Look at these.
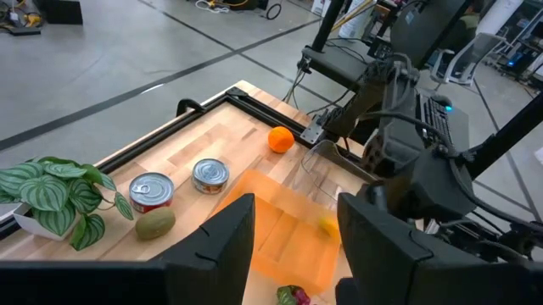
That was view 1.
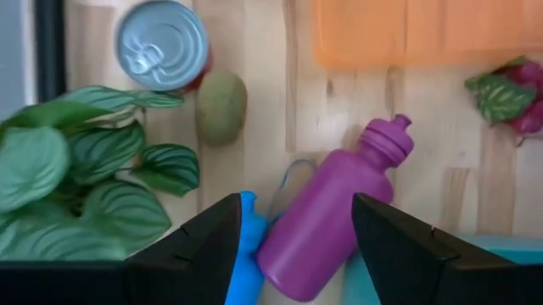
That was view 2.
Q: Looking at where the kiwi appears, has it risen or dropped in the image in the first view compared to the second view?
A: Dropped
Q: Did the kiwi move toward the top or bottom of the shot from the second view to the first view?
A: Bottom
